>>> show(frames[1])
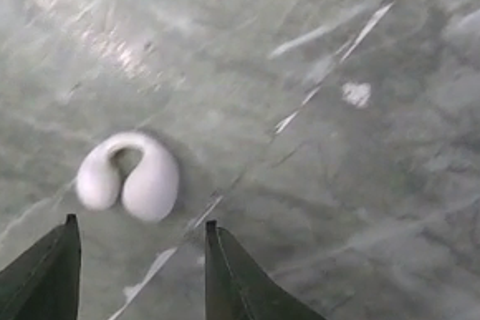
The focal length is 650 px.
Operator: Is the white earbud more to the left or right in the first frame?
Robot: left
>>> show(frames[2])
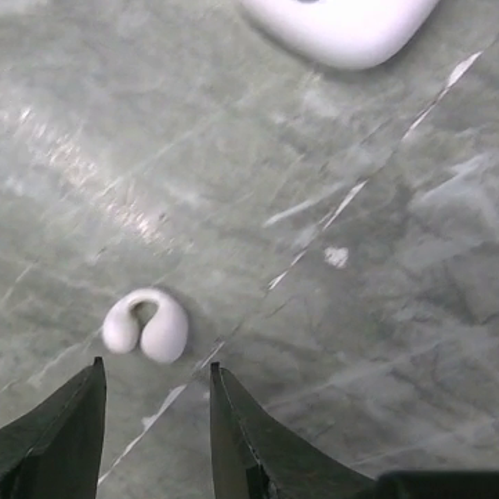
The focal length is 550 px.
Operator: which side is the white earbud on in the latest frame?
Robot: left
